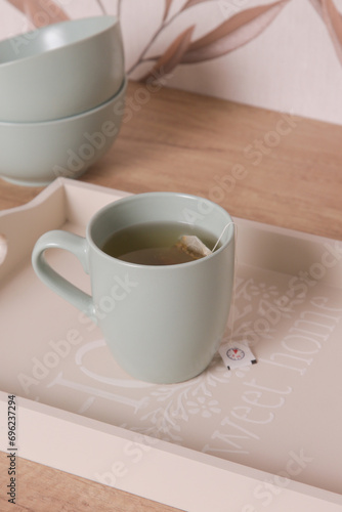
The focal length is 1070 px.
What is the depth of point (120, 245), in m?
0.646
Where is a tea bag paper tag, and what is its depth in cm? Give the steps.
Pixel: (237, 355)
Endpoints: (218, 350), (255, 359)
Apparent size = sqrt((255 - 218)^2 + (359 - 350)^2) = 38 px
Actual size ≈ 2.3 cm
Depth = focal length * actual size / apparent size = 1070 * 2.3 / 38 = 64.8 cm
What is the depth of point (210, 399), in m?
0.628
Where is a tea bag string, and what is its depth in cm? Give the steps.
Pixel: (234, 271)
Endpoints: (228, 222), (231, 340)
Apparent size = sqrt((231 - 228)^2 + (340 - 222)^2) = 118 px
Actual size ≈ 7.7 cm
Depth = focal length * actual size / apparent size = 1070 * 7.7 / 118 = 69.8 cm
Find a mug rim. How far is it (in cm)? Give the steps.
Pixel: (151, 196)
Endpoints: (86, 228), (233, 229)
Apparent size = sqrt((233 - 86)^2 + (229 - 228)^2) = 147 px
Actual size ≈ 8.8 cm
Depth = focal length * actual size / apparent size = 1070 * 8.8 / 147 = 64.1 cm
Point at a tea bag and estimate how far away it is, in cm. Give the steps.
Pixel: (193, 247)
Endpoints: (179, 240), (208, 254)
Apparent size = sqrt((208 - 179)^2 + (254 - 240)^2) = 32 px
Actual size ≈ 1.9 cm
Depth = focal length * actual size / apparent size = 1070 * 1.9 / 32 = 63.5 cm
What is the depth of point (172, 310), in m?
0.601
